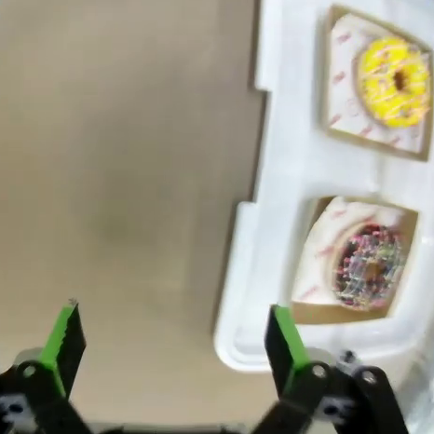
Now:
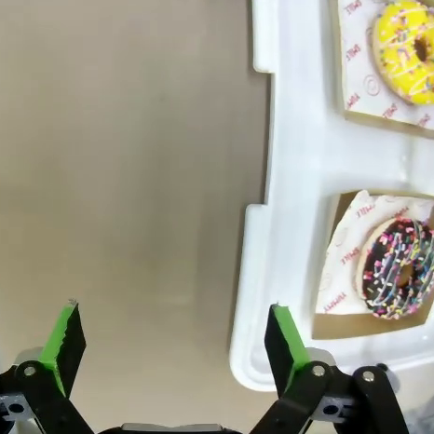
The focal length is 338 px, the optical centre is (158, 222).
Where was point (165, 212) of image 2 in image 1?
[165, 204]
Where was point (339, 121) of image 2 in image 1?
[322, 136]
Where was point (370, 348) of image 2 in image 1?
[340, 336]
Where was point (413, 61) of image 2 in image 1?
[391, 90]
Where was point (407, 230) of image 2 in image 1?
[374, 233]
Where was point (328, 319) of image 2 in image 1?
[302, 307]
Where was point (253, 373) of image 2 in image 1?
[237, 355]
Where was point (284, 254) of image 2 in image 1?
[266, 247]
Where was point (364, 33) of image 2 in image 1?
[350, 62]
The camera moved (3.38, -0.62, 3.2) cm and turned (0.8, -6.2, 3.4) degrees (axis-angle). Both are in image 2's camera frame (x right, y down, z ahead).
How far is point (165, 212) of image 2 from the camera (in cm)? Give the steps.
In image 1: (165, 204)
Lens distortion: small
Corrected for the turn = (165, 204) rotated by (-0.8, 6.2, -3.4) degrees = (201, 207)
Parallax in x = 201 - 165 = 36 px
Pixels from centre = 201 - 158 = 43 px
Depth = (focal length × move right - pixels from centre × move ahead) / parallax = (338 × 3.38 - 43 × 3.2) / 36 = (1142.44 - 137.6) / 36 = 1004.84 / 36 = 27.9 cm
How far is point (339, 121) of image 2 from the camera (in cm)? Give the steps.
In image 1: (322, 136)
Lens distortion: too large to triangulate
Depth by eye ≈ 24.0 cm
